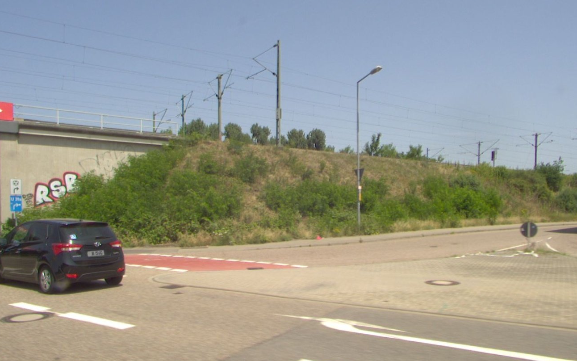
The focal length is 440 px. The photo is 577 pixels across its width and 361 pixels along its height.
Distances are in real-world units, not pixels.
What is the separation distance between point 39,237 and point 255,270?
5.97 metres

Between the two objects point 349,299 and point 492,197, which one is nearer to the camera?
point 349,299

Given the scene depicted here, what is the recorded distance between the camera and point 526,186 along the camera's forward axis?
5059 cm

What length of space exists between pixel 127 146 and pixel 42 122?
5187 millimetres

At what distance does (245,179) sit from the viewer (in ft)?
90.4

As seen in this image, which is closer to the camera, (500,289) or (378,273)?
(500,289)

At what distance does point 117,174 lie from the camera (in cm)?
2519

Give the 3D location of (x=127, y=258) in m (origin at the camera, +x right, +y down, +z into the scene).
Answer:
(-3.62, 1.69, 9.68)

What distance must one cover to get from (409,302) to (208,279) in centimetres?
533

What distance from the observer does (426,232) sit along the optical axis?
88.5ft

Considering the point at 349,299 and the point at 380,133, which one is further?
the point at 380,133

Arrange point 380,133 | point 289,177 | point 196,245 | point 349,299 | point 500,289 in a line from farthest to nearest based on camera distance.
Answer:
1. point 380,133
2. point 289,177
3. point 196,245
4. point 500,289
5. point 349,299

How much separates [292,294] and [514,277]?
6170 mm

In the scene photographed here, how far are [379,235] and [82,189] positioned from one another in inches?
687

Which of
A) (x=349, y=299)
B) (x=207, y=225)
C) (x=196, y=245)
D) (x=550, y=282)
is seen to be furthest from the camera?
(x=207, y=225)

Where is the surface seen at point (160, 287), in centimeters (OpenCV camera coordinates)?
(-307, 245, 1025)

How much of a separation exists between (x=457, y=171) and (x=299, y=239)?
31688mm

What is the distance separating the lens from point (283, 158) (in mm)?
33847

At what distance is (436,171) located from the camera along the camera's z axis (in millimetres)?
46316

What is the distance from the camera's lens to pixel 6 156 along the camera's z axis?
25.9 meters

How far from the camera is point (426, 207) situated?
3437cm

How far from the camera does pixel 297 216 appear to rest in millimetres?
23391

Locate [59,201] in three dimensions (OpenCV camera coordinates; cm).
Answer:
(-1265, 112, 2397)
